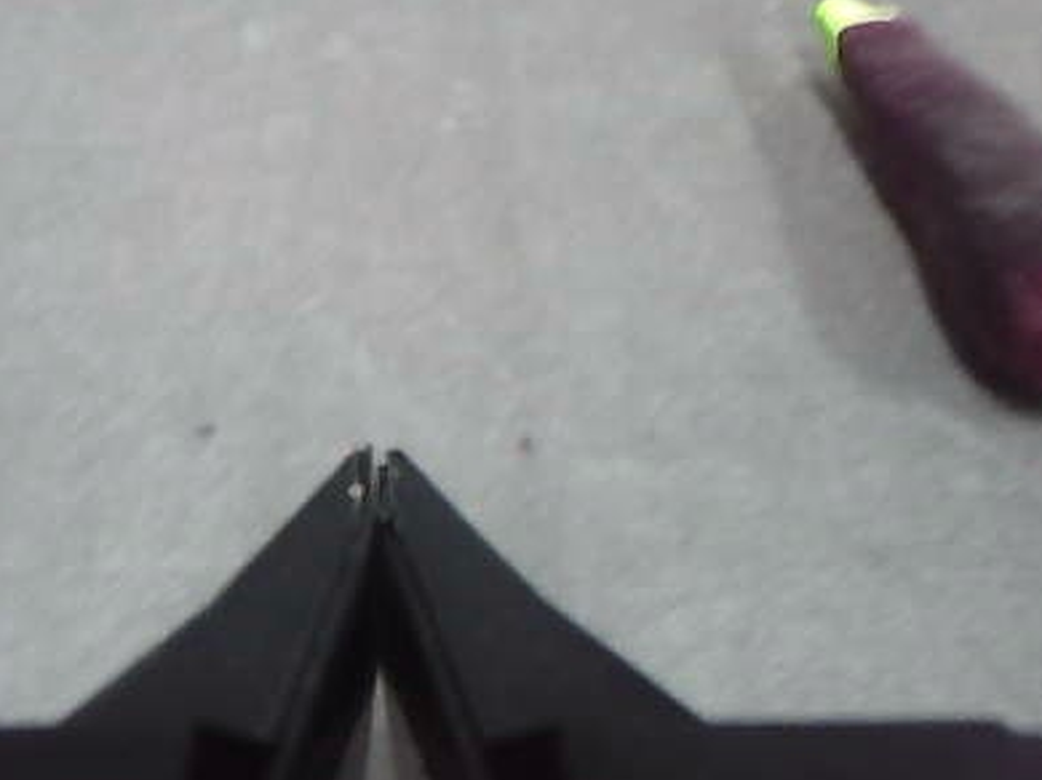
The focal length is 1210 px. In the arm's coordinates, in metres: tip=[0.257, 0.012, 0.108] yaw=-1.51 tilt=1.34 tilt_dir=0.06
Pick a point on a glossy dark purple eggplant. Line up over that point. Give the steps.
Glossy dark purple eggplant: pixel (997, 207)
Going straight down, the gripper lands: below the image
Error right in the image ≈ 0.149 m
Error up in the image ≈ 0.151 m
Image right, in the arm's axes = (cos(yaw), sin(yaw)) = (cos(-1.51), sin(-1.51)) = (0.061, -0.998)
Image up, in the arm's axes = (-sin(yaw), cos(yaw)) = (0.998, 0.061)
Move = error right · image right + error up · image up = 0.149 · (0.061, -0.998) + 0.151 · (0.998, 0.061) = (0.160, -0.139) m
New position = tip + move = (0.257, 0.012) + (0.160, -0.139) = (0.417, -0.127) m
Distance to move = √(0.160² + (-0.139)²) = 0.212 m
Already lined up (within 0.02 m)? 0.212 ≥ 0.02, so no
